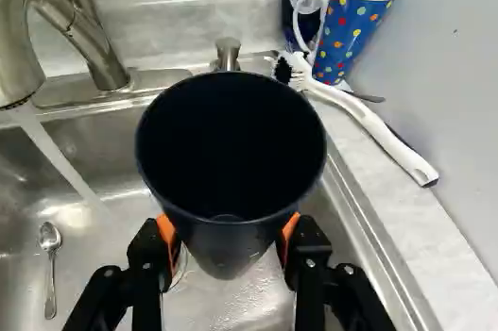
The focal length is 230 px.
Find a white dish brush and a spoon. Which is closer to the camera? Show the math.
White dish brush: pixel (291, 70), depth ≈ 34.7 cm
Spoon: pixel (50, 238), depth ≈ 43.3 cm
Depths: 34.7 < 43.3
Closer: white dish brush
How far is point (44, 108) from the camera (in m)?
0.353
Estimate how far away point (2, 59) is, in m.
0.127
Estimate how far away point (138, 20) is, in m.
0.379
